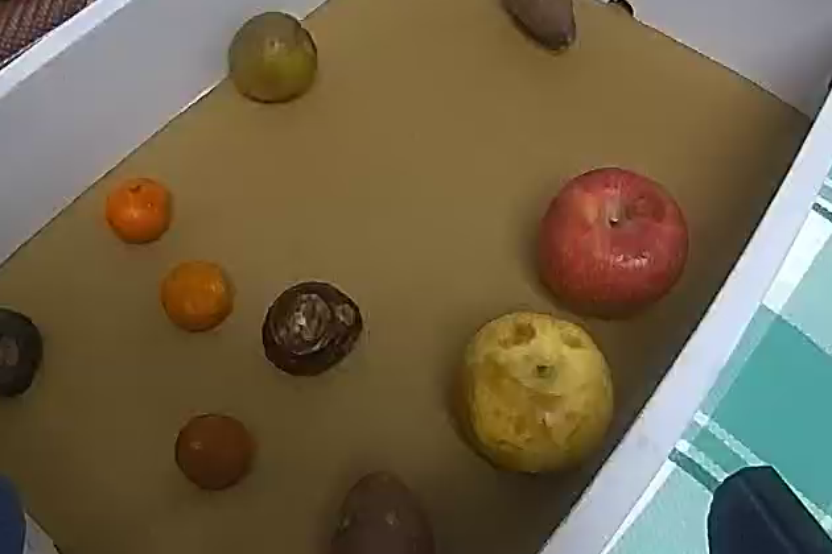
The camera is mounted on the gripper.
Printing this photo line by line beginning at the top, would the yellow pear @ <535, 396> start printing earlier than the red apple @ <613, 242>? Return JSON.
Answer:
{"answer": "no"}
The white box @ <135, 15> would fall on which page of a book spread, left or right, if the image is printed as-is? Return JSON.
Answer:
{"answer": "left"}
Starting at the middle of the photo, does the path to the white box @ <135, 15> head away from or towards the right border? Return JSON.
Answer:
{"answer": "away from"}
